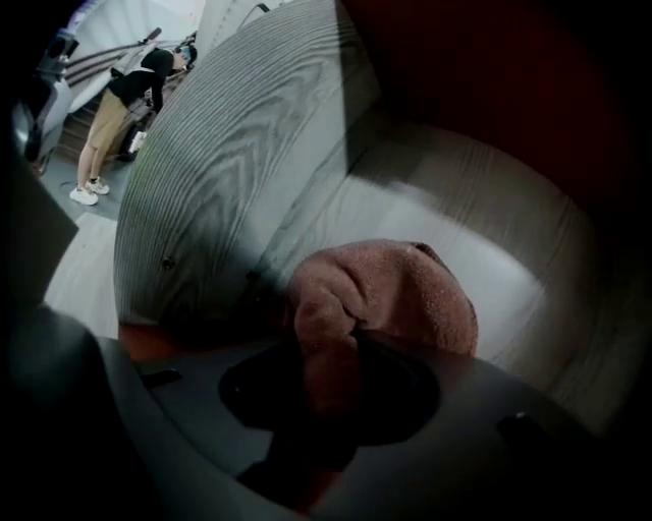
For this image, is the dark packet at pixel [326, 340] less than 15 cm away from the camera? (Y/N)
Not found
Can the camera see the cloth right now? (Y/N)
Y
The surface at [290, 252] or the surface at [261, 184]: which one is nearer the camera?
The surface at [261, 184]
